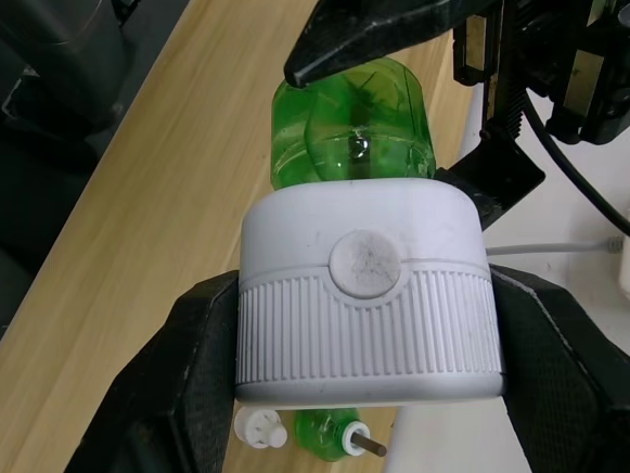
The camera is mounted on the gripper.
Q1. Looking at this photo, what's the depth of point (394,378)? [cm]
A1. 6.8 centimeters

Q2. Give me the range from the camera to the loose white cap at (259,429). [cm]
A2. 28.1 centimeters

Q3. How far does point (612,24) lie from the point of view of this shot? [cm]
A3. 9.4 centimeters

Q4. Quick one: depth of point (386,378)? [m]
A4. 0.068 meters

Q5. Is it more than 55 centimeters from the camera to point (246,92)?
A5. Nope

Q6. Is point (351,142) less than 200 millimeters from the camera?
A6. Yep

